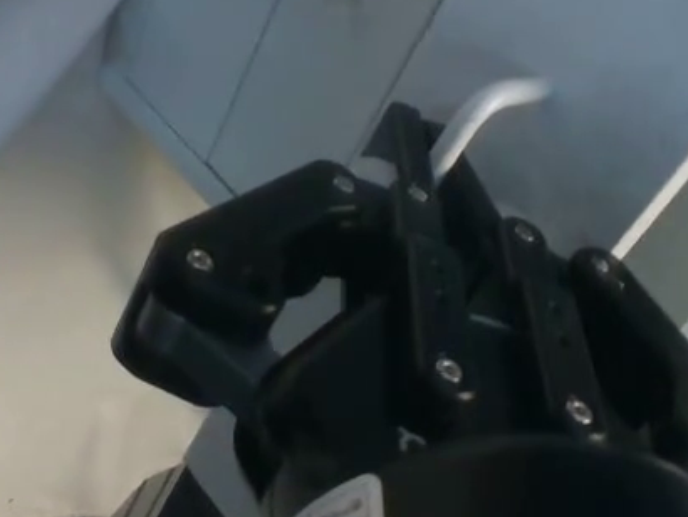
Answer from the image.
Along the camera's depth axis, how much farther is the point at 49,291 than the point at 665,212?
Measured from the camera, the point at 49,291 sits behind the point at 665,212 by 312 millimeters.
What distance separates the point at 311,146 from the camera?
From the viewpoint of this photo, the point at 311,146 is 477 millimeters away.
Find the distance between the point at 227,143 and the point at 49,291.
In the real scene, the point at 227,143 and the point at 49,291 are separated by 234 millimeters, point to point.
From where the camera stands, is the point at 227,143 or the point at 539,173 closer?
Of the point at 227,143 and the point at 539,173, the shallower in depth is the point at 539,173.
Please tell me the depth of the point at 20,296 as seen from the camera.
The scene depth at the point at 20,296 is 668 millimeters.
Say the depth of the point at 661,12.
Looking through the camera, the point at 661,12 is about 344 millimeters away.
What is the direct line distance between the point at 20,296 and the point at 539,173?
Measured point to point, the point at 20,296 and the point at 539,173 are 412 millimeters apart.
